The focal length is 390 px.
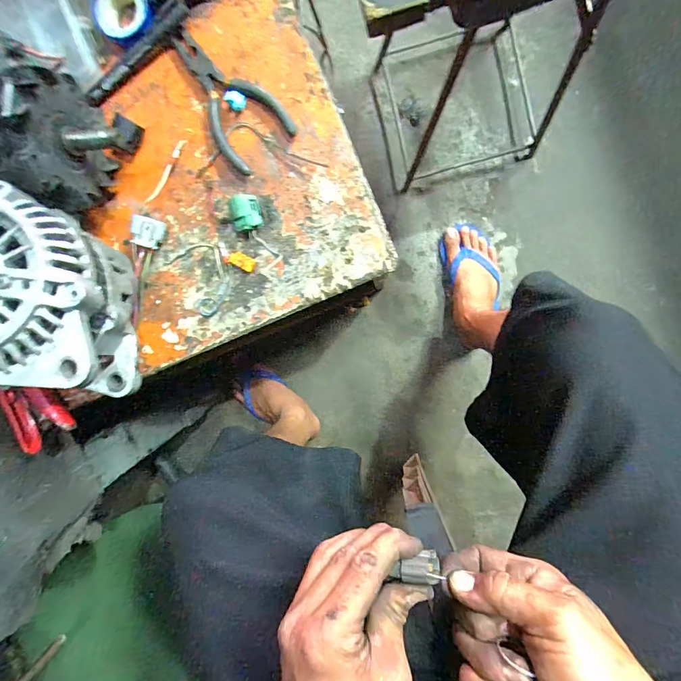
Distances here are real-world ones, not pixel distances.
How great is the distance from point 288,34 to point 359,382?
0.654 metres

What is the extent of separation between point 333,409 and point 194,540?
432 mm

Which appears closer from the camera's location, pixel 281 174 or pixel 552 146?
pixel 281 174

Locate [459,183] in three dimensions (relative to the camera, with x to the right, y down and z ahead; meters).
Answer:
(0.247, -0.326, 0.801)

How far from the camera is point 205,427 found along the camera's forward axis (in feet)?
2.926

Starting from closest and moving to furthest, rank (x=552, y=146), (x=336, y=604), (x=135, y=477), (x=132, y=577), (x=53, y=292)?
(x=336, y=604), (x=53, y=292), (x=552, y=146), (x=132, y=577), (x=135, y=477)

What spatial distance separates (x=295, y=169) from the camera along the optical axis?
0.352 m

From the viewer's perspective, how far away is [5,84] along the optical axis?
270 millimetres

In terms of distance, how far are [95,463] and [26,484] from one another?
0.094m

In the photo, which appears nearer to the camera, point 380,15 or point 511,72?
point 380,15

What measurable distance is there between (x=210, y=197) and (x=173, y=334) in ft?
0.450

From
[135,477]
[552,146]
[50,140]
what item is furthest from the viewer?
[135,477]

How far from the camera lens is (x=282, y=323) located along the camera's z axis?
2.703 feet

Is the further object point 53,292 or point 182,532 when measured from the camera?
point 182,532

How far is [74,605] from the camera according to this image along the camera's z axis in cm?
80.2

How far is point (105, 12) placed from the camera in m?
0.347

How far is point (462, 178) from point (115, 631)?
4.074 feet

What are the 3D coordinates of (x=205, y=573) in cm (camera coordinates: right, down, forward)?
(-30.8, 53.1, 88.1)

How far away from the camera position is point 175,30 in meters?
0.341

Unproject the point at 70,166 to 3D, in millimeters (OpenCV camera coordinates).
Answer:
(-223, -144, 319)

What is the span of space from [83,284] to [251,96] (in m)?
0.221

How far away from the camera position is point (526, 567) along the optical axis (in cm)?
25.8

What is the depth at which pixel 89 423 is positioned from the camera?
19.95 inches
